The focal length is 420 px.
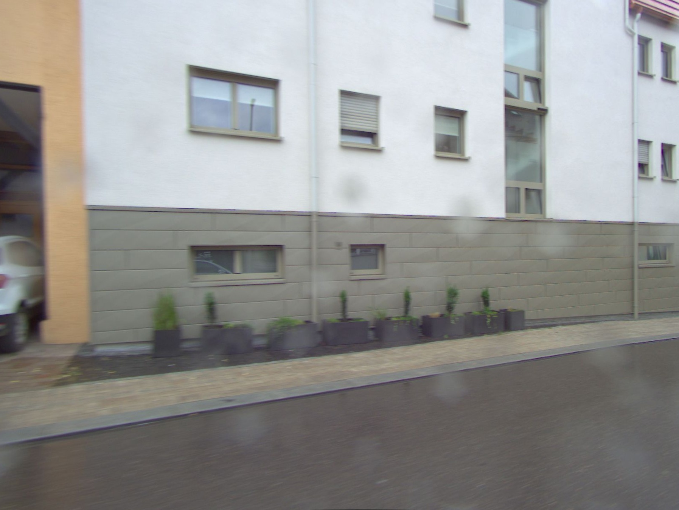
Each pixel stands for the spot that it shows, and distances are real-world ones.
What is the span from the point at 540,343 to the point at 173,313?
6.41 metres

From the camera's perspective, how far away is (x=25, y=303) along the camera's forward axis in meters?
6.92

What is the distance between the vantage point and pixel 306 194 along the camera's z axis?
307 inches

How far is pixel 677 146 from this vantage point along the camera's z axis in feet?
40.2

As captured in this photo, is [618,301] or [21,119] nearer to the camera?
[21,119]

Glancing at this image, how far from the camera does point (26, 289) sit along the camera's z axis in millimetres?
6917

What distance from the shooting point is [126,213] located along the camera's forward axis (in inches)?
265

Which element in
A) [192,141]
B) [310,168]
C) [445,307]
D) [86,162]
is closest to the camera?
[86,162]

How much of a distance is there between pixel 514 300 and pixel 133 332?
8.00 meters

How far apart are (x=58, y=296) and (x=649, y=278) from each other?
14432 millimetres

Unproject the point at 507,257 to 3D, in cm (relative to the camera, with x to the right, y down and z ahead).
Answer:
(398, 5, 965)

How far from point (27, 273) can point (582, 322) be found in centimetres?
1111

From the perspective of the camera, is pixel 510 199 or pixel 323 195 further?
pixel 510 199

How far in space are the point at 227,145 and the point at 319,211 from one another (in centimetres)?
193

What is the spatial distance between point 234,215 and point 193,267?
1093mm

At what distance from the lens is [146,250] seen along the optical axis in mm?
6845

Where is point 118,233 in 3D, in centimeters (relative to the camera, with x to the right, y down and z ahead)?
(-341, -32, 669)

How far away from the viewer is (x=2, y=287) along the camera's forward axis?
6.15m

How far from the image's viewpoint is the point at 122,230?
6.70m

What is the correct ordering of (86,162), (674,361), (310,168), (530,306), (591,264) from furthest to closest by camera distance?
(674,361) > (591,264) > (530,306) > (310,168) > (86,162)

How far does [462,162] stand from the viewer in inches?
360

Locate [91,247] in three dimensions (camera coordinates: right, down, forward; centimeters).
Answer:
(-373, -10, 657)

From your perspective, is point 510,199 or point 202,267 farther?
point 510,199
